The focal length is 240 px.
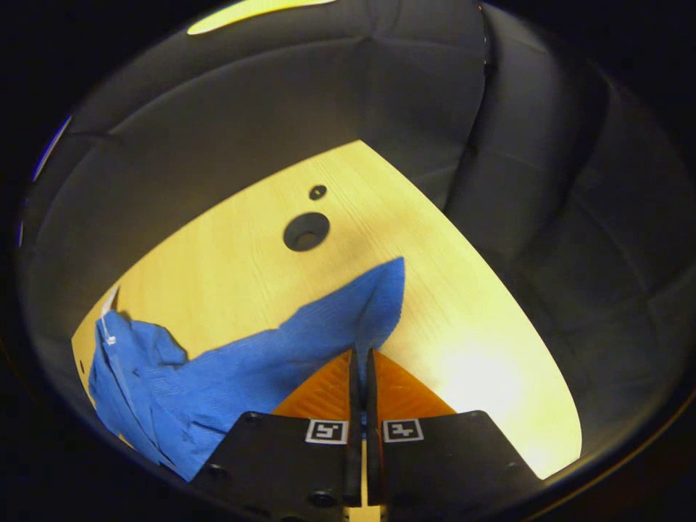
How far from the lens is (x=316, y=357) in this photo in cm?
15.4

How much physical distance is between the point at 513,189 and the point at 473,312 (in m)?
0.382

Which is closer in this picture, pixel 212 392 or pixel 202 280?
pixel 212 392

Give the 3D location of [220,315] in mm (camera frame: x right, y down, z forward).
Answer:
(-122, 57, 190)

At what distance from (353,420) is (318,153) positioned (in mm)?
324

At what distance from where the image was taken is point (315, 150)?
0.279 m

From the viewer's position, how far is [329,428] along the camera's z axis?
59mm

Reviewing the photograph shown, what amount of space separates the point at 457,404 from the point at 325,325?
4.78 inches

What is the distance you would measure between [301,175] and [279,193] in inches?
1.57

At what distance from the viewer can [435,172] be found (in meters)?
0.419

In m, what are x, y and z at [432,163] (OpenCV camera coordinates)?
(0.161, -0.216, 0.391)

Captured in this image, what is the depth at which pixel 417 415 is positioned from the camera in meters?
0.068

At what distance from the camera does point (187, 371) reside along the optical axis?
0.157 meters

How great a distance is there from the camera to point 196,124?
16.5 centimetres

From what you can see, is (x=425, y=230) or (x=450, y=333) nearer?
(x=450, y=333)

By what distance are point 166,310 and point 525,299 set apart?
2.303 ft

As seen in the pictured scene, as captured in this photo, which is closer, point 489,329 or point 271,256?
point 489,329

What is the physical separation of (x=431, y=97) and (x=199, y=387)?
48.2cm

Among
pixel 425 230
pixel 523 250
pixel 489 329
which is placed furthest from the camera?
pixel 523 250

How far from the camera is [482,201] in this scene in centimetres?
44.2

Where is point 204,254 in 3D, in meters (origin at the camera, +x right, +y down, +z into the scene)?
(-0.168, -0.009, 0.234)

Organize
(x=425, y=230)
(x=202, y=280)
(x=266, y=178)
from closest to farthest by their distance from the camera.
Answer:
(x=425, y=230) < (x=202, y=280) < (x=266, y=178)

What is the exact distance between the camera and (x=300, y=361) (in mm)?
154
